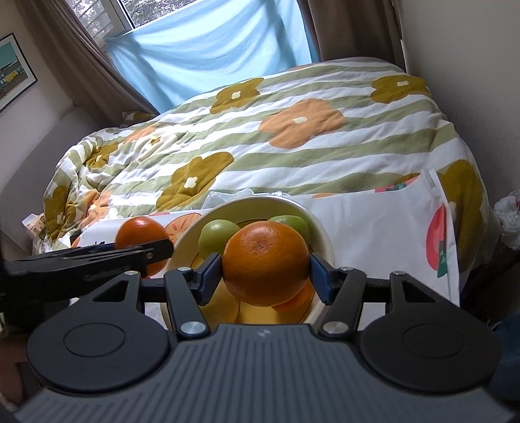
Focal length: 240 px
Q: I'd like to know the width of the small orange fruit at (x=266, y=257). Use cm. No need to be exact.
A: 5 cm.
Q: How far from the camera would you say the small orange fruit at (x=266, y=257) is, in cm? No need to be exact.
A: 12 cm.
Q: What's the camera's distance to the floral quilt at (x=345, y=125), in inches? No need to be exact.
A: 27 in.
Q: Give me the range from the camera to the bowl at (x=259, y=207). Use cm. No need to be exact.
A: 30 cm.
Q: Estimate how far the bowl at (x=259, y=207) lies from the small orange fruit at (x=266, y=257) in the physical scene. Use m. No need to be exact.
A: 0.19 m.
